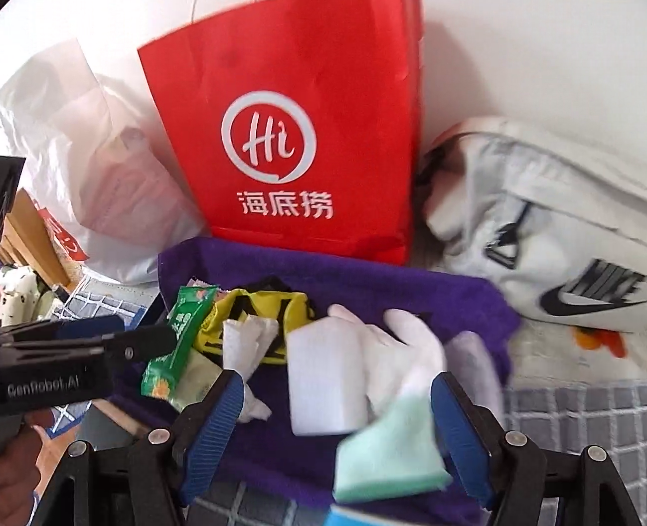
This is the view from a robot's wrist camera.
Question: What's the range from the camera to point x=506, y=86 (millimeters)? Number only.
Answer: 239

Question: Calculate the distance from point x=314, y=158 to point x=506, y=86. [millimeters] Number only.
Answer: 219

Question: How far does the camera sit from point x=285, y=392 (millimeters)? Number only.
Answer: 237

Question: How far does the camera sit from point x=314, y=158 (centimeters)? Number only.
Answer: 23.6

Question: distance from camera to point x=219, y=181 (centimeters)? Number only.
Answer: 28.2

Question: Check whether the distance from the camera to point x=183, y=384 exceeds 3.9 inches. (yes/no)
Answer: yes

